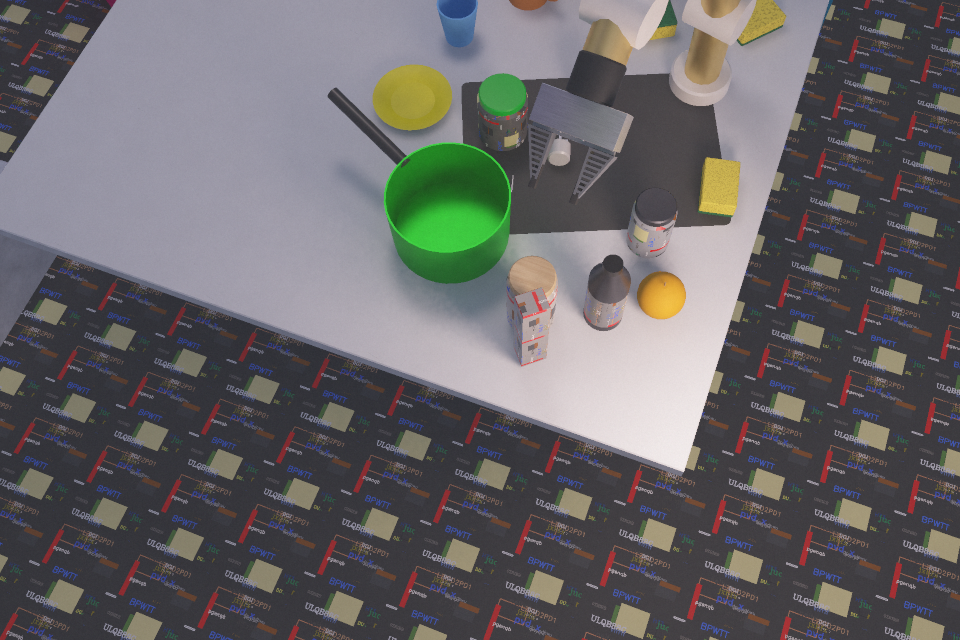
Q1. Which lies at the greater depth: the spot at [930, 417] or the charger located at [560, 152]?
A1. spot at [930, 417]

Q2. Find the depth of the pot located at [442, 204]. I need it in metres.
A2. 1.67

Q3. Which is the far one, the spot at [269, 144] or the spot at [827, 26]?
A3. spot at [827, 26]

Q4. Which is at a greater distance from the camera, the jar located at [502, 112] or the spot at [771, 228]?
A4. spot at [771, 228]

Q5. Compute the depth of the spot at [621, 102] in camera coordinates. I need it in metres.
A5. 1.74

